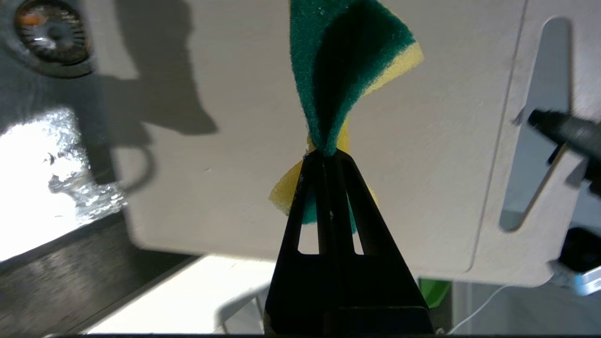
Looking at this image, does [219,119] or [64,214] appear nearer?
[219,119]

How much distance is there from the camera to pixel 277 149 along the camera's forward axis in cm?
24.6

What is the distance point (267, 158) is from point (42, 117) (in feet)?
1.23

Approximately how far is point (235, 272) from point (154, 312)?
103 millimetres

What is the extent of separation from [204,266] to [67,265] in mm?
181

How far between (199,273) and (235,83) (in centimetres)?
23.1

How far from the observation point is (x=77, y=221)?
445mm

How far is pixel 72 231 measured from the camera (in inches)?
17.32

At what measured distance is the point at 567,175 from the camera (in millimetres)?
221

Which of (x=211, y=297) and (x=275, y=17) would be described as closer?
(x=275, y=17)

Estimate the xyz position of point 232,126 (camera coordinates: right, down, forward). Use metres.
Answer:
(-0.055, -0.038, 0.249)

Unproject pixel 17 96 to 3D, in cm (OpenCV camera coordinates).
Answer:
(-37.2, -10.2, 40.2)

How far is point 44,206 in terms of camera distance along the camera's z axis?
0.42 m

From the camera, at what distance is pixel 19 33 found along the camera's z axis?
15.79 inches

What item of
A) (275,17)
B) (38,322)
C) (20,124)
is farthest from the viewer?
(20,124)

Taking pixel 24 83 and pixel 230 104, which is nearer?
pixel 230 104

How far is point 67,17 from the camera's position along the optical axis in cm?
43.6

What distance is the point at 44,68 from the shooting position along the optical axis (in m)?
0.42

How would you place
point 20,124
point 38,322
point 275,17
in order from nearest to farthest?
point 275,17, point 38,322, point 20,124

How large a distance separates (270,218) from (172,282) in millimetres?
155

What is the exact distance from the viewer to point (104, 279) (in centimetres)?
34.8

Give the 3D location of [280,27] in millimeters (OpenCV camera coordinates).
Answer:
(-14, -106, 222)

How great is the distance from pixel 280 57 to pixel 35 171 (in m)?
0.40
